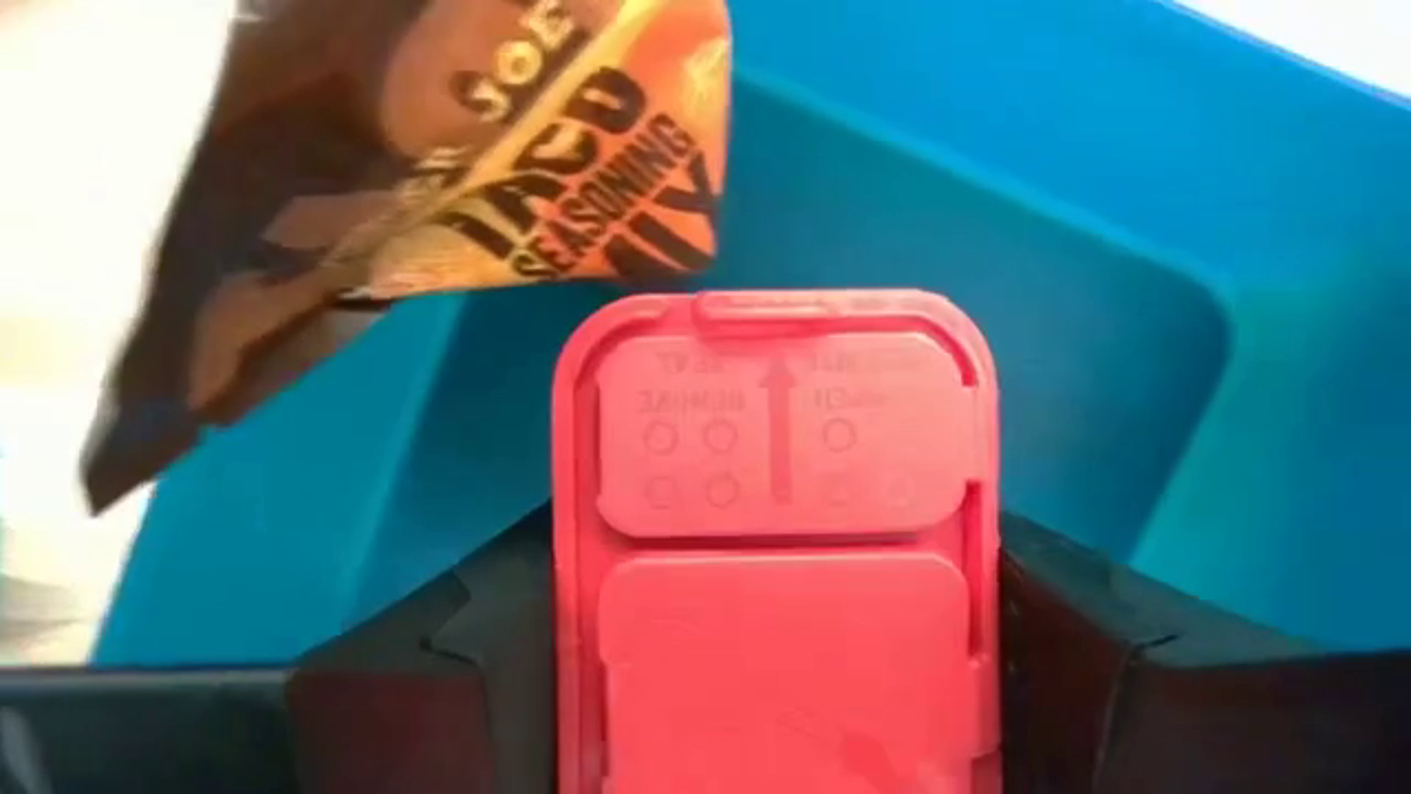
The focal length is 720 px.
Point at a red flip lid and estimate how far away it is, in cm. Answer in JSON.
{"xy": [777, 426], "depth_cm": 7.6}
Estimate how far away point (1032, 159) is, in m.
0.15
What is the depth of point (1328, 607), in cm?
12.7
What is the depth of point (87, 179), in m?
0.16
